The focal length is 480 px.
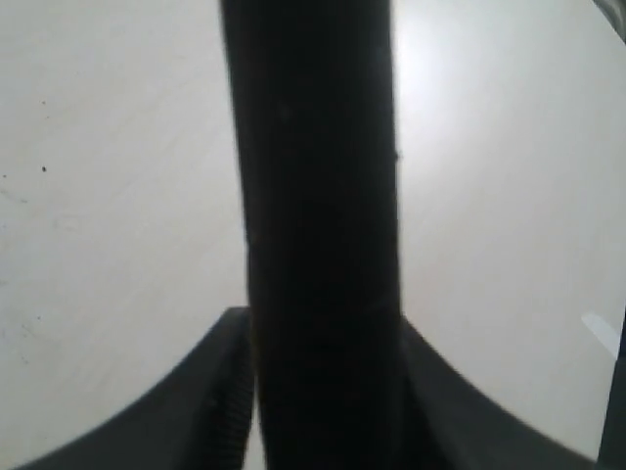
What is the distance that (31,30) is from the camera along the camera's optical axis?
0.202 meters

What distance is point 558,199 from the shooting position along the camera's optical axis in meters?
0.377

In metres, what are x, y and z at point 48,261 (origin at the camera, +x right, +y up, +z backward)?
(-0.095, -0.018, -0.177)

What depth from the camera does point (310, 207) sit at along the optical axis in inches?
2.66

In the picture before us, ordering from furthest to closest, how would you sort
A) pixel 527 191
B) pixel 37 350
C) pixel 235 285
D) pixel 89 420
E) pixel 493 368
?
1. pixel 527 191
2. pixel 493 368
3. pixel 235 285
4. pixel 37 350
5. pixel 89 420

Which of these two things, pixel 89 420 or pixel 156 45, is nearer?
pixel 89 420

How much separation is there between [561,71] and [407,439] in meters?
0.459

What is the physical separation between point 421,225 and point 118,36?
0.188 meters

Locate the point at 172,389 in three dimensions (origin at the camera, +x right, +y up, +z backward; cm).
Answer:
(-2.3, -2.9, -8.0)

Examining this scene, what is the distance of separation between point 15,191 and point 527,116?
14.29 inches

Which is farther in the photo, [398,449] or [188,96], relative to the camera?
[188,96]

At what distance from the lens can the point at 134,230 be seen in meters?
0.197

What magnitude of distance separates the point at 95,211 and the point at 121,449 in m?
0.146

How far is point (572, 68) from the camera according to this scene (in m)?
0.468

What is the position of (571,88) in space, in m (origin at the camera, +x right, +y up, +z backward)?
(0.242, 0.116, -0.452)

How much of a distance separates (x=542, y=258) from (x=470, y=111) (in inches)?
4.59

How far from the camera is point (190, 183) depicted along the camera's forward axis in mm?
216

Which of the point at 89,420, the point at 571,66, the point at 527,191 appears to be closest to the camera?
the point at 89,420

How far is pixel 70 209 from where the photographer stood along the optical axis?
0.187 m

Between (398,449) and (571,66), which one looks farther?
(571,66)

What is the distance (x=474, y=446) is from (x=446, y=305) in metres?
0.217

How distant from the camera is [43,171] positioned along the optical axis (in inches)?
7.32

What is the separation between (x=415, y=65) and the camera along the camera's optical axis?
335 millimetres
